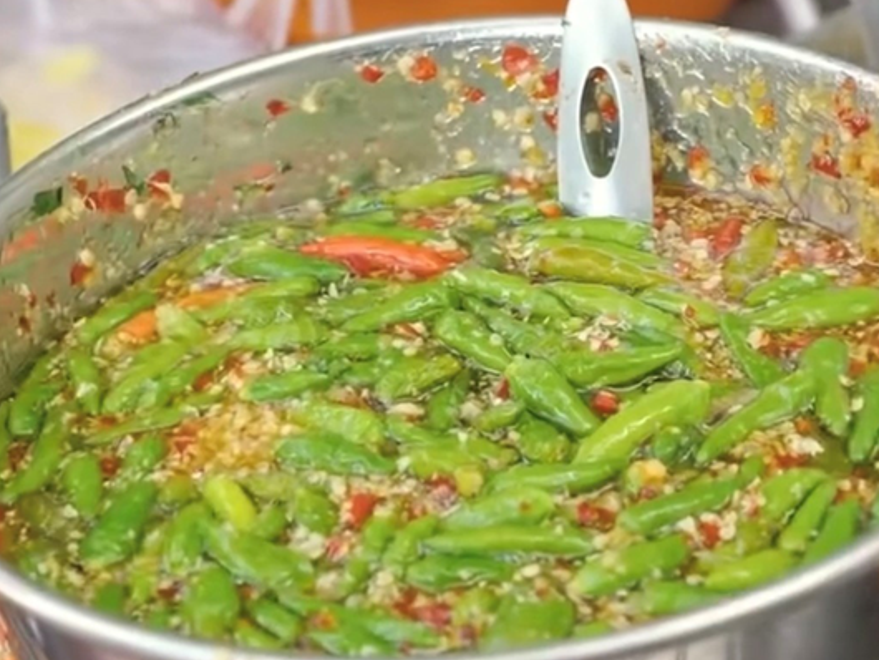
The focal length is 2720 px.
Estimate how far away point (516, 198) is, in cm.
81.4
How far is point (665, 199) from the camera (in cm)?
80.3
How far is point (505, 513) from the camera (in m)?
0.66
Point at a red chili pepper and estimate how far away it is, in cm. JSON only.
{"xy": [383, 256], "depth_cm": 78.3}
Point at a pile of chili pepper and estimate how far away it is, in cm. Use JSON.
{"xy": [470, 423], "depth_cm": 70.4}
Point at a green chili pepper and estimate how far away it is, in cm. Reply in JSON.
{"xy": [513, 541], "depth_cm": 64.6}
